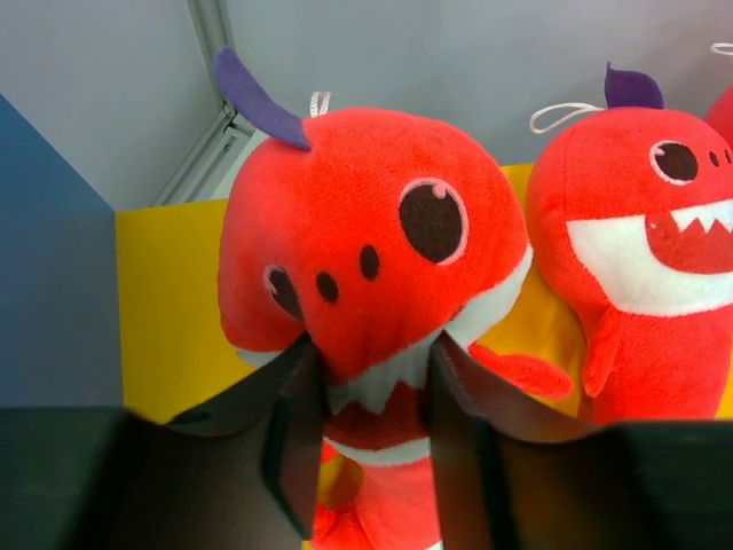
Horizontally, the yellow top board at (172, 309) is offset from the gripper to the left.
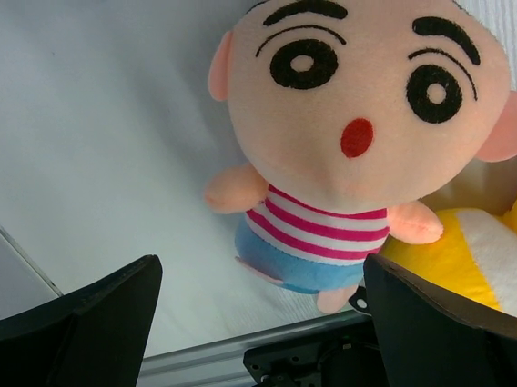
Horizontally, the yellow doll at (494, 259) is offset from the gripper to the right.
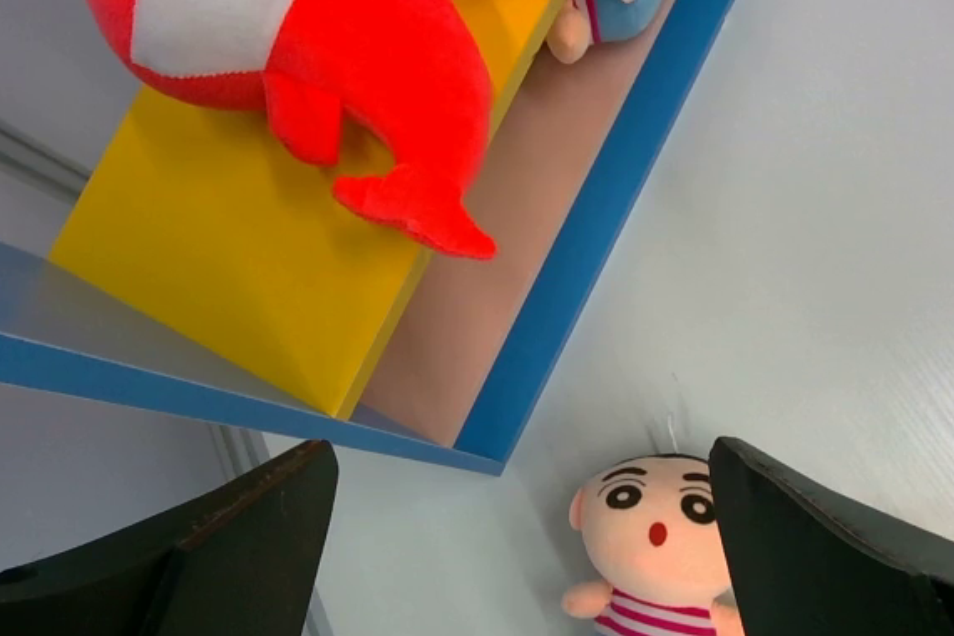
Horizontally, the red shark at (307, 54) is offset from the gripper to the left.
